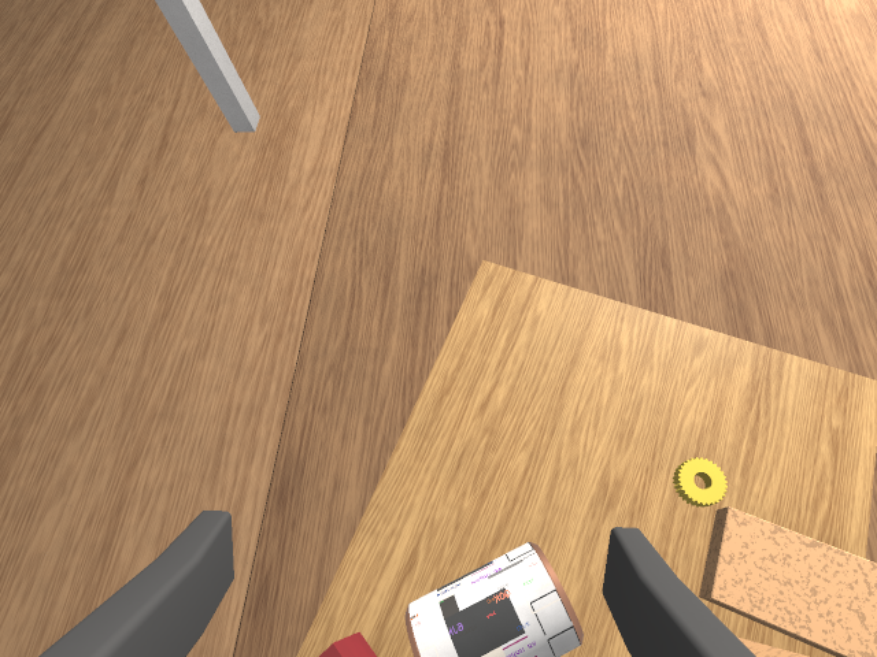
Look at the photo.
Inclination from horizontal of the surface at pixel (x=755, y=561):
0 deg
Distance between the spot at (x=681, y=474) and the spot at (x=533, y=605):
17.2 cm
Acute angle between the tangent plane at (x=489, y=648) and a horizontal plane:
15 deg
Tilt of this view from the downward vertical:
27 deg
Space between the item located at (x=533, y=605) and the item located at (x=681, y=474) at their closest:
12.9 cm
